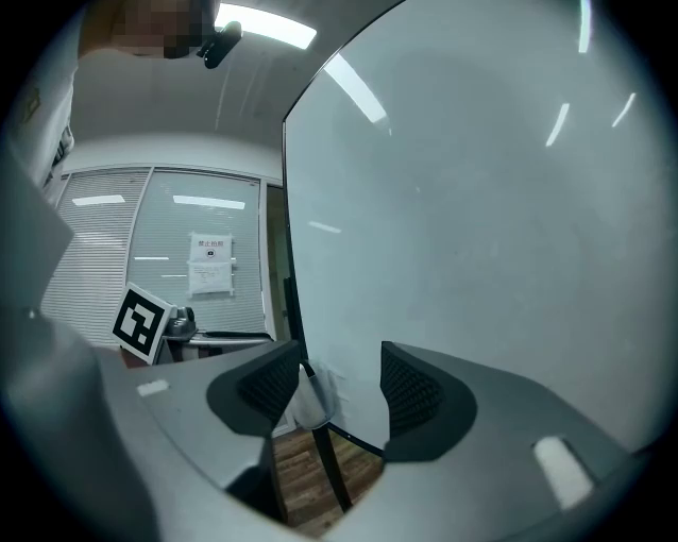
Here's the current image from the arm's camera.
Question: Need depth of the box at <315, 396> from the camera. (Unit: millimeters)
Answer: approximately 215 mm

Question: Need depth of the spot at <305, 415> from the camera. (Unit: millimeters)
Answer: approximately 204 mm

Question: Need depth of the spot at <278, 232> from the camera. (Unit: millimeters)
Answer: approximately 1487 mm

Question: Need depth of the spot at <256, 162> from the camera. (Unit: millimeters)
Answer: approximately 1407 mm

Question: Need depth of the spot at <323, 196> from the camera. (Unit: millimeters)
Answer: approximately 255 mm

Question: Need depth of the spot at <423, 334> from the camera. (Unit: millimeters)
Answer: approximately 142 mm

